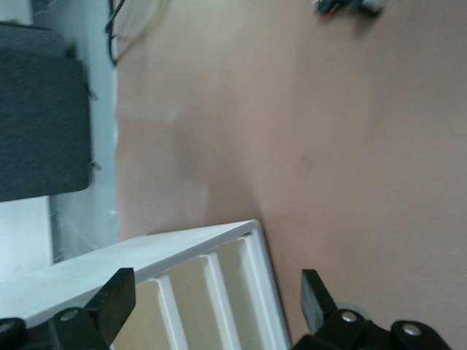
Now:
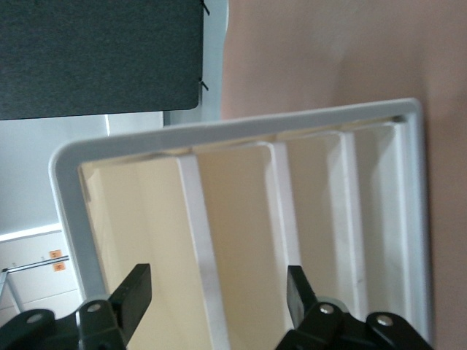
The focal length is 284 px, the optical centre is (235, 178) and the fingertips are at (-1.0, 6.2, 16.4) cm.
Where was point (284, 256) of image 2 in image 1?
out of view
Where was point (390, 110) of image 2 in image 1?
[239, 231]
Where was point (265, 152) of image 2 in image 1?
[155, 285]
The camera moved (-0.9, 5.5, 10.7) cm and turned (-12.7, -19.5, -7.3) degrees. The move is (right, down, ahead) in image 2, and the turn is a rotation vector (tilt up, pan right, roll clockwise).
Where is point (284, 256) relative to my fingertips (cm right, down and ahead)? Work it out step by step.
In image 1: out of view, so can't triangulate
Depth by eye ~ 21.6 cm
Right of the camera = (x - centre x) * depth / focal length = (284 - 235) * 21.6 / 284 = 3.7 cm
Down from the camera = (y - centre y) * depth / focal length = (256 - 178) * 21.6 / 284 = 5.9 cm
Offset = (right, down, depth) - fingertips = (3.7, 5.9, 21.6) - (-1.0, 6.2, 16.4) = (4.7, -0.3, 5.2) cm
Would closing now pinch that exact spot? no
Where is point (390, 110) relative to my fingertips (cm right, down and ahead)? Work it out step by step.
In image 1: (239, 231)
Lens distortion: small
With the camera's turn undone = (239, 231) rotated by (12.7, 19.5, 7.3) degrees = (336, 175)
Parallax in y = 175 - 110 = 65 px
Pixels from centre = 175 - 178 = -3 px
Depth = (focal length * move down - pixels from centre * move ahead) / parallax = (284 * 5.5 - (-3) * 10.7) / 65 = (1562 - (-32.1)) / 65 = 1594.1 / 65 = 24.5 cm
Right of the camera = (x - centre x) * depth / focal length = (390 - 235) * 24.5 / 284 = 13.4 cm
Down from the camera = (y - centre y) * depth / focal length = (110 - 178) * 24.5 / 284 = -5.9 cm
Offset = (right, down, depth) - fingertips = (13.4, -5.9, 24.5) - (-1.0, 6.2, 16.4) = (14.4, -12.1, 8.1) cm
Would closing now pinch that exact spot? no
